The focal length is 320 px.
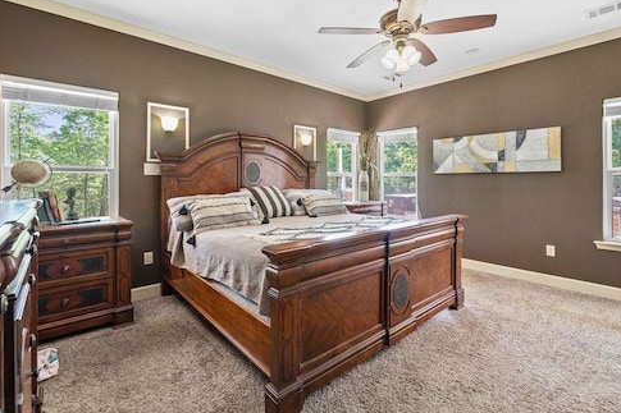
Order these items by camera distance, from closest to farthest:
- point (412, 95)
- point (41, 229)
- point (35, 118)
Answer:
point (41, 229)
point (35, 118)
point (412, 95)

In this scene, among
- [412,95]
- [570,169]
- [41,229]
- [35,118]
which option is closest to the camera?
[41,229]

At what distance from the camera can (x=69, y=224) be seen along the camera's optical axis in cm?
263

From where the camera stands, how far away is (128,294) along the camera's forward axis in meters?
2.80

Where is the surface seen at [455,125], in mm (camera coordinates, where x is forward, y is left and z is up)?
(4333, -2016, 1133)

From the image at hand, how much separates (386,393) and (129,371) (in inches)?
62.0

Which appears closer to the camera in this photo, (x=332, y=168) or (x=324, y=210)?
(x=324, y=210)

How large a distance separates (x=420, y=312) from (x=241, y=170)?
8.13ft

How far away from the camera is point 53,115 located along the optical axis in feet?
9.63

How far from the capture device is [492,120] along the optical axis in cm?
396

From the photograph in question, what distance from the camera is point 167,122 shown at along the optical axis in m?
3.41

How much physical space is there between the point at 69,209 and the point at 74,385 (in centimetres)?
163

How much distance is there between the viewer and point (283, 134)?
4495 millimetres

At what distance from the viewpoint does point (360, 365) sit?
7.08 feet

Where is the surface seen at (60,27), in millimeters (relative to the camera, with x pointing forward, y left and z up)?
(2828, 2171, 1577)

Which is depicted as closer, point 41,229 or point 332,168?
point 41,229

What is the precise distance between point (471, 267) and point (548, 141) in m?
1.82

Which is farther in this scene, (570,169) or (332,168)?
(332,168)

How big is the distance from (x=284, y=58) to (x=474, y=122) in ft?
8.54

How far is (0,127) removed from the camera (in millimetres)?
2696

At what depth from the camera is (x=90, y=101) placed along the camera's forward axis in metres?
3.03

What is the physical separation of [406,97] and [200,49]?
10.0 feet

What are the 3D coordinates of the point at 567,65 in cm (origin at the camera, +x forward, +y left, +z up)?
(331, -282, 155)
